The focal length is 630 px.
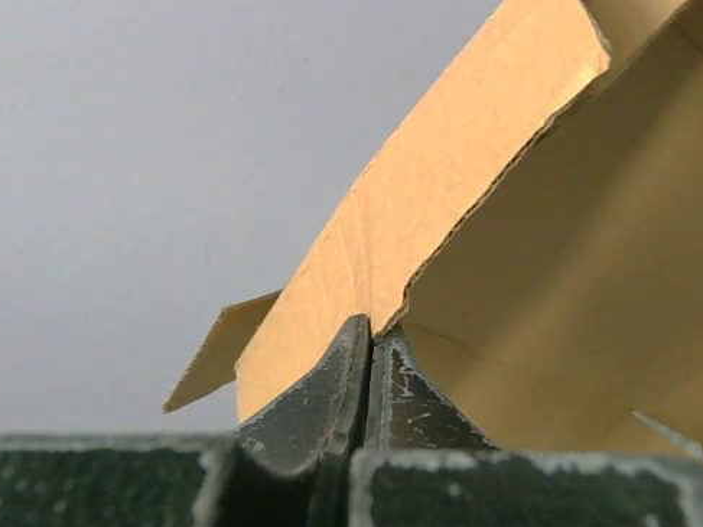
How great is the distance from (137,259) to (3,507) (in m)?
0.634

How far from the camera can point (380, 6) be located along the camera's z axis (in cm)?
61.3

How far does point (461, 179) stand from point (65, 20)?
494 millimetres

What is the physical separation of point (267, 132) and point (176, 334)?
0.244 m

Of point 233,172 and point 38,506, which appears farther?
point 233,172

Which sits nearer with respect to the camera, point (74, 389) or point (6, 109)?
point (6, 109)

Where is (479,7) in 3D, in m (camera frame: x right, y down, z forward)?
(0.140, -0.277, 0.661)

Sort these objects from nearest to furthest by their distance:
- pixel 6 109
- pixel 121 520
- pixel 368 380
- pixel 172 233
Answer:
1. pixel 121 520
2. pixel 368 380
3. pixel 6 109
4. pixel 172 233

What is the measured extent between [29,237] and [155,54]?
0.658 feet

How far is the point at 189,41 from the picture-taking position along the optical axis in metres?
0.557

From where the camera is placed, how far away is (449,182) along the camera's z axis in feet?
0.423

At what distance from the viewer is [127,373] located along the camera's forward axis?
2.288 feet

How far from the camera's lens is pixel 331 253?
168 mm

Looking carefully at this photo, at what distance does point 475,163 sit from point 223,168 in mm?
531

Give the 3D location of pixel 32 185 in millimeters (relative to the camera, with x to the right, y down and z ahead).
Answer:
(-276, -68, 564)

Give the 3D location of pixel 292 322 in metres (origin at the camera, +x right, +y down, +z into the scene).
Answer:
(-0.016, 0.017, 0.180)

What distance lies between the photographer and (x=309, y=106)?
635 millimetres

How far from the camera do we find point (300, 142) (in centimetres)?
65.0

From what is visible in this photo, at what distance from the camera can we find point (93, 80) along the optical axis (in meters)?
0.543

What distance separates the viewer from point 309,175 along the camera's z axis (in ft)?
2.209

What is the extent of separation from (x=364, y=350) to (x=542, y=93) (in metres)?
0.058

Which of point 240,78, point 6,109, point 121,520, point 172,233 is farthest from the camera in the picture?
point 172,233

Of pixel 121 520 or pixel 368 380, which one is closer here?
pixel 121 520
